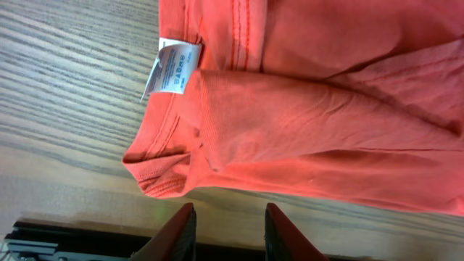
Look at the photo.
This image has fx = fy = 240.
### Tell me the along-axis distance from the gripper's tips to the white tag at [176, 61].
7.1cm

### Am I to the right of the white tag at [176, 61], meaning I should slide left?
yes

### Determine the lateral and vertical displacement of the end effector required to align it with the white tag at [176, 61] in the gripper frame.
left by 3.2cm, up by 4.8cm

